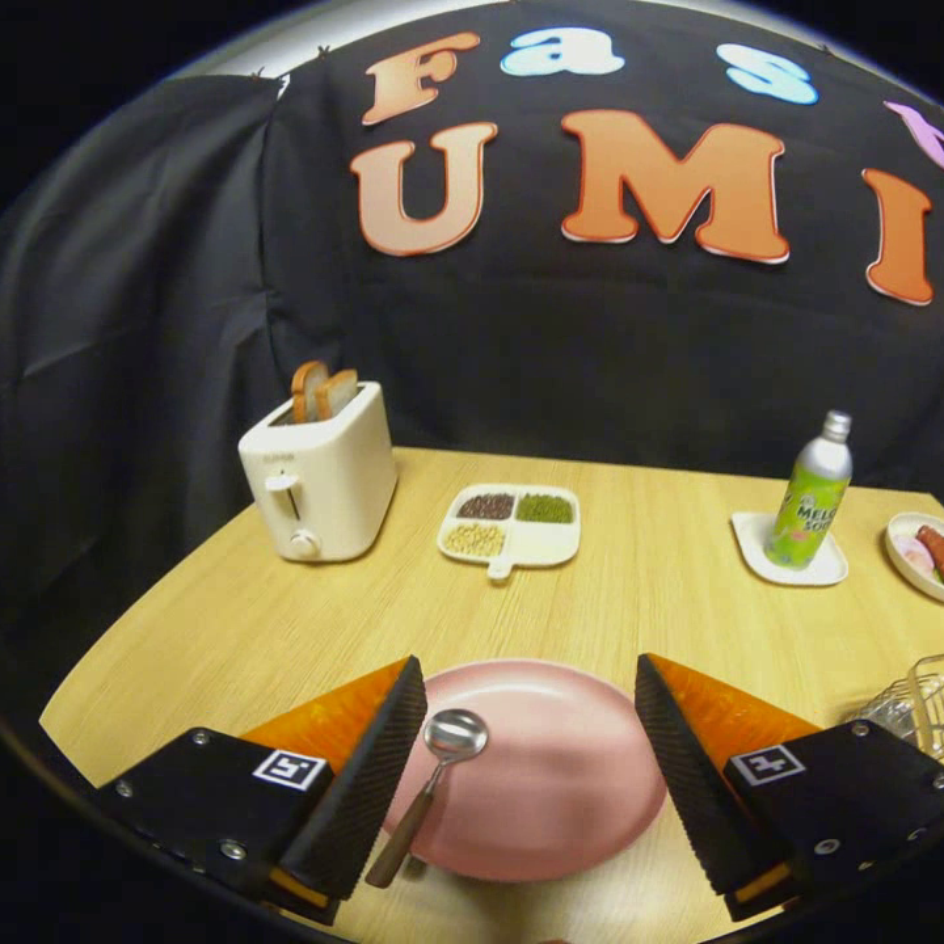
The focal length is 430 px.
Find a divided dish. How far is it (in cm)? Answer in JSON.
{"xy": [511, 527], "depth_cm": 50.2}
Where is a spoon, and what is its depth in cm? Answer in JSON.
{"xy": [432, 787], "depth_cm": 21.4}
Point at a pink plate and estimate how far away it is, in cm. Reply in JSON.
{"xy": [553, 787], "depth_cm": 22.1}
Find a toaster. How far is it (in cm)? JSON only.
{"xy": [320, 479], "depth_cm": 38.4}
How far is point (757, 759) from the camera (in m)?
0.064
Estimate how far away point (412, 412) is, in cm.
84.6
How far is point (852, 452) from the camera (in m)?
0.634
